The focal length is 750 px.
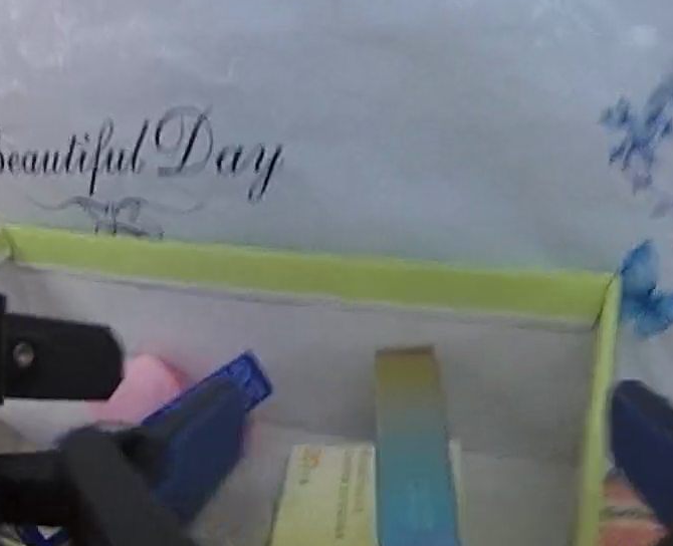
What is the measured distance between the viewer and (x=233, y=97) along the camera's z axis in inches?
10.58

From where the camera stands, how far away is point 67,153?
307 millimetres

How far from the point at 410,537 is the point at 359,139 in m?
0.136

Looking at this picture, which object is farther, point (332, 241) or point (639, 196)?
point (332, 241)

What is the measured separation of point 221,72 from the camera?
0.872 feet

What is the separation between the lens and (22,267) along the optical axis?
13.51 inches

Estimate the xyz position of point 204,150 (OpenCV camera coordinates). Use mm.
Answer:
(-51, -47, 282)

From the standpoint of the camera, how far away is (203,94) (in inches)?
10.71

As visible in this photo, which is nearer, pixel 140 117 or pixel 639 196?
pixel 639 196

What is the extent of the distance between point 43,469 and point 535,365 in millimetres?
207

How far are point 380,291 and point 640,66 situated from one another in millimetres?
122

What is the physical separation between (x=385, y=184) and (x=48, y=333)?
0.144 metres

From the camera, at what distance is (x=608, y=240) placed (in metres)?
0.243

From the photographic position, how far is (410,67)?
241 millimetres

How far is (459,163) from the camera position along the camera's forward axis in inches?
9.84

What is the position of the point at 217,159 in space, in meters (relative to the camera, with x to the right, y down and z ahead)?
(-0.046, -0.043, 0.282)

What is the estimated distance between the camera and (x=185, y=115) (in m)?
0.279

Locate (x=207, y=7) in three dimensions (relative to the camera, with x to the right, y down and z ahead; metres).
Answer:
(-0.049, -0.095, 0.256)

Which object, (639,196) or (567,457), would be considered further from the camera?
(567,457)

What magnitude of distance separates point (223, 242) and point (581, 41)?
15.8cm

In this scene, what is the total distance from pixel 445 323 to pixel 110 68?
164 millimetres
